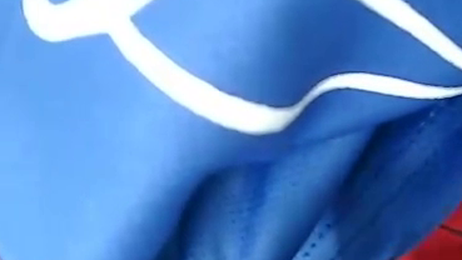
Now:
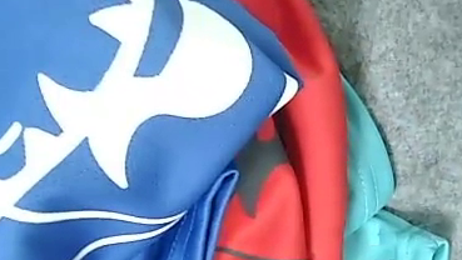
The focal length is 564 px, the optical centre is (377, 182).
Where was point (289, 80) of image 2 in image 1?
out of view
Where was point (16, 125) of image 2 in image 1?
out of view
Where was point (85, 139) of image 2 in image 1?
out of view
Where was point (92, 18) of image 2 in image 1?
out of view
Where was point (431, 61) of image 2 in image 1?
out of view
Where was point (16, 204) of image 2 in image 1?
out of view
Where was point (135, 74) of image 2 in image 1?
out of view
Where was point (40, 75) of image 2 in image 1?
out of view
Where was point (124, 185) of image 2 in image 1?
out of view
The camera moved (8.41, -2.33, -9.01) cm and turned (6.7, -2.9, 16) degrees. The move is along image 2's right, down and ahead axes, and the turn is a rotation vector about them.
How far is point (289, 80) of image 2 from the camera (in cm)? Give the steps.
Match in image 1: out of view, so can't triangulate
Depth ≈ 17.4 cm
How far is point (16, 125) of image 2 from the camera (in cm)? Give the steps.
Match in image 1: out of view, so can't triangulate
Depth ≈ 14.7 cm
